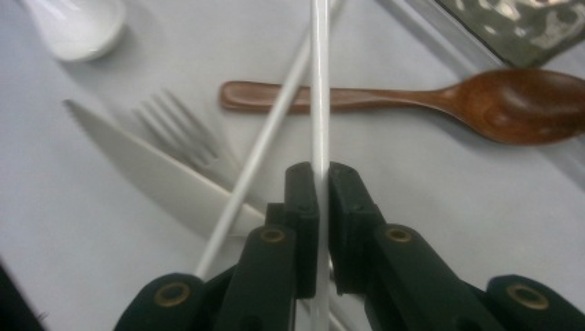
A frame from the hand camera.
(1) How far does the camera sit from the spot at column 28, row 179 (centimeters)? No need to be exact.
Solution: 15 cm
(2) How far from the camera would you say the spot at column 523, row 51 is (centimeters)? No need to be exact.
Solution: 15 cm
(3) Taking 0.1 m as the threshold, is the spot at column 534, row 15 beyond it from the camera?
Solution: Yes
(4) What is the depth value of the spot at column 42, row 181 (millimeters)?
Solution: 152 mm
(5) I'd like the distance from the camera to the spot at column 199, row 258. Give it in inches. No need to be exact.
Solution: 6 in
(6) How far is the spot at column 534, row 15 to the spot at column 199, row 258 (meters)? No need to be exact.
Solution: 0.19 m
